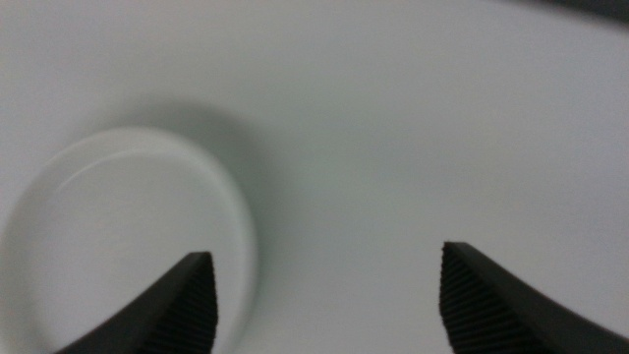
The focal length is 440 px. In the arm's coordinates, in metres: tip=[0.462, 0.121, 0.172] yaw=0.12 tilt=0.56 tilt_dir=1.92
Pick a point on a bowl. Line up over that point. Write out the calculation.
Bowl: at (119, 236)
Where the gripper would land: (362, 280)
Offset right in the picture ~ -0.171 m
Offset up in the picture ~ 0.029 m
Picture right, in the arm's axes = (cos(yaw), sin(yaw)) = (cos(0.12), sin(0.12)) = (0.993, 0.120)
Picture up, in the arm's axes = (-sin(yaw), cos(yaw)) = (-0.120, 0.993)
Move = offset right * picture right + offset up * picture up = -0.171 * (0.993, 0.120) + 0.029 * (-0.120, 0.993) = (-0.173, 0.008) m
Goal = tip + move = (0.462, 0.121) + (-0.173, 0.008) = (0.289, 0.129) m
Length of the move = sqrt((-0.173)**2 + 0.008**2) = 0.173 m
Lined up before moving (within 0.02 m)? 0.173 >= 0.02, so no
